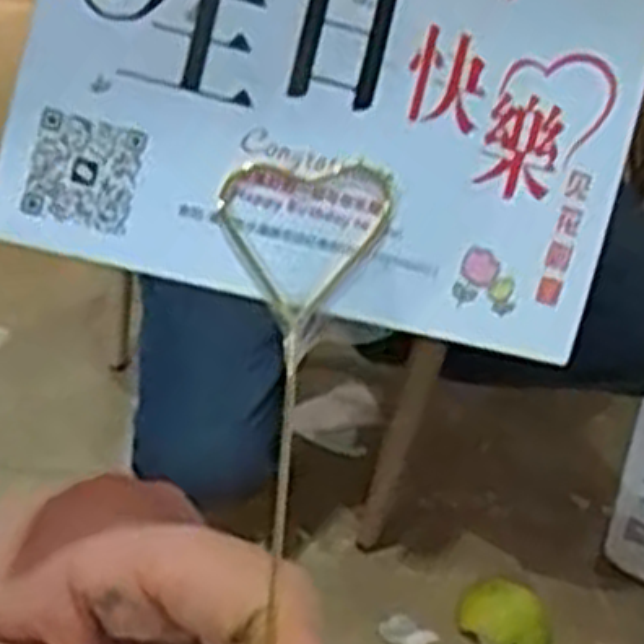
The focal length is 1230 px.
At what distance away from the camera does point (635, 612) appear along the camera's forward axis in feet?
4.697

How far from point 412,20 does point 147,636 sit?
0.416ft

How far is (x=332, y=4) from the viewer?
20.7 cm

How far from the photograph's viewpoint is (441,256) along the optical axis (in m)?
0.220

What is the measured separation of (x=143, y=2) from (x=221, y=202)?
0.035 meters

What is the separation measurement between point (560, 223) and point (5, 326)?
1378 mm

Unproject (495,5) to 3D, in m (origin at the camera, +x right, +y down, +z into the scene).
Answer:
(0.031, -0.056, 0.217)

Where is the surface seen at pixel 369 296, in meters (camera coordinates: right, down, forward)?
(0.008, -0.005, 0.216)

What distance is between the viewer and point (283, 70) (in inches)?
8.05

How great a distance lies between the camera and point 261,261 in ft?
0.681

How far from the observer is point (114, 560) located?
227mm

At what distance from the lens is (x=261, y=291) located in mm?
208

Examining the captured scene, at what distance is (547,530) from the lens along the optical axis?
144.2 cm

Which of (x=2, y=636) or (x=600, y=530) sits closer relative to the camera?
(x=2, y=636)

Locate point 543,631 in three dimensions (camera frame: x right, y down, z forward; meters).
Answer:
(0.243, 0.338, 1.384)

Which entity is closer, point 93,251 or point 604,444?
point 93,251

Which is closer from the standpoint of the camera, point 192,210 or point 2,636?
point 192,210

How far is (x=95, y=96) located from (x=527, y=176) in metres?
0.080

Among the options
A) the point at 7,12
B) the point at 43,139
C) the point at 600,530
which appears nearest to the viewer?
the point at 43,139

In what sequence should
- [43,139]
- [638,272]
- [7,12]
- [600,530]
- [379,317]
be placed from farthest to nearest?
1. [7,12]
2. [600,530]
3. [638,272]
4. [379,317]
5. [43,139]

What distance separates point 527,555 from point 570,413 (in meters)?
0.219

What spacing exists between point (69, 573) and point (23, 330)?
133.8 cm

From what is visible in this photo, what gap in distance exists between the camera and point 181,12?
0.654 ft
